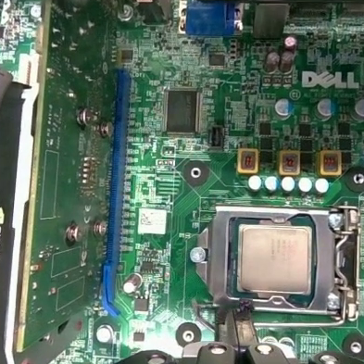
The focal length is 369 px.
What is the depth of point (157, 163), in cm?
17.6
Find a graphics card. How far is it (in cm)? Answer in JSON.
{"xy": [15, 222], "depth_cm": 10.5}
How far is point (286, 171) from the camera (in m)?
0.164
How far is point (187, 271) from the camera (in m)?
0.171
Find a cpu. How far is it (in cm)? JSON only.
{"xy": [275, 261], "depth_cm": 16.2}
